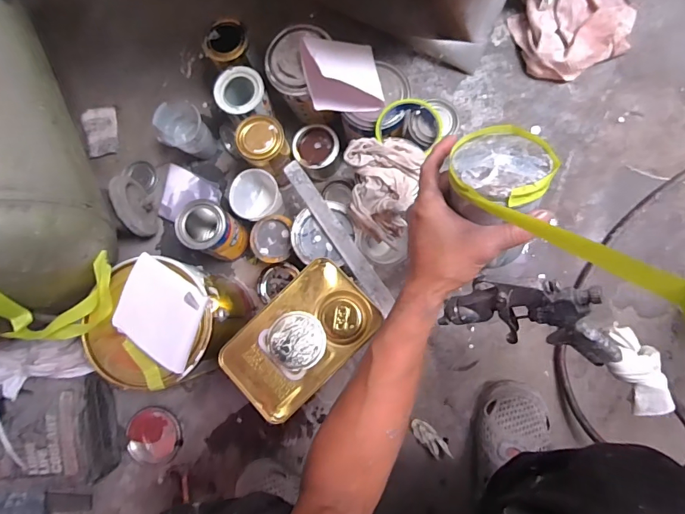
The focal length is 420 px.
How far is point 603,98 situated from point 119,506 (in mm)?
1093

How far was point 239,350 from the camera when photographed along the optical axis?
0.462m

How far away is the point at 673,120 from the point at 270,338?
76.7 cm

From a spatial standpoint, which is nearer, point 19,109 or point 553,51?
point 19,109

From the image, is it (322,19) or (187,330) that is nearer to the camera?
(187,330)

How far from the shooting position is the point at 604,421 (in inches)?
26.59

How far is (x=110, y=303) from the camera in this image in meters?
0.521

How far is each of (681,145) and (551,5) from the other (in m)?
0.326

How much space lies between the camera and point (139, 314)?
51.7 cm

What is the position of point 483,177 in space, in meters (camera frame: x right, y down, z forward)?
(0.114, -0.064, 0.339)

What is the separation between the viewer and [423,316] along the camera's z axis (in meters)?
0.378

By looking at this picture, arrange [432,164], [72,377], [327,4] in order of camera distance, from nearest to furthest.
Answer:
[432,164] → [72,377] → [327,4]

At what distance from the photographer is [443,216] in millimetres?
365

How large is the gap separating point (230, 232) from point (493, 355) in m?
0.467

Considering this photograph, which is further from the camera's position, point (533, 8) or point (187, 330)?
point (533, 8)

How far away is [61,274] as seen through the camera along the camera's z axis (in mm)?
463

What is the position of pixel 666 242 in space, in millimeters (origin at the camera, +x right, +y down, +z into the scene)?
(525, -23, 677)

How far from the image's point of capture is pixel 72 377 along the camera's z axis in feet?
2.215

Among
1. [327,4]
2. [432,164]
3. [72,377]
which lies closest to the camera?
[432,164]

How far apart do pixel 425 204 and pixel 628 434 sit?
0.575 meters

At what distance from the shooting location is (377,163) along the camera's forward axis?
1.861 feet

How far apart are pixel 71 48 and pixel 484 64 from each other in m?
0.813

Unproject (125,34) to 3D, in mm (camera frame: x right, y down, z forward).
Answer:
(-437, -449, 844)
